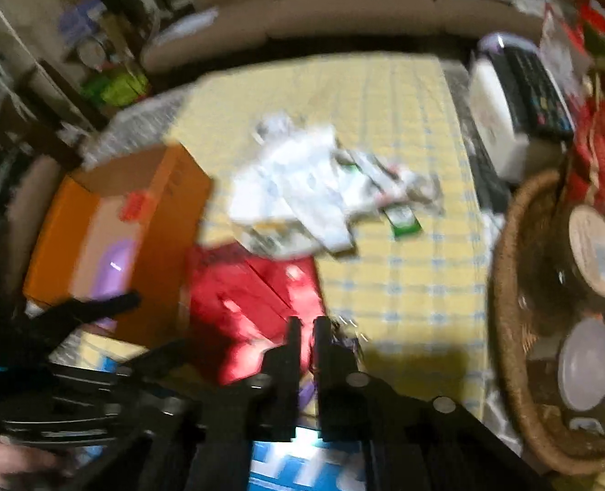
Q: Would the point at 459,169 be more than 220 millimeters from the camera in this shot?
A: yes
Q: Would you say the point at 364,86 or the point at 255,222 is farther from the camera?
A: point at 364,86
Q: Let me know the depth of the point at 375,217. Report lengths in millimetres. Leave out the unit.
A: 330
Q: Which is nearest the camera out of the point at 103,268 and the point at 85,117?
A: point at 103,268
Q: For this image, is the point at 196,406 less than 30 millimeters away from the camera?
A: no
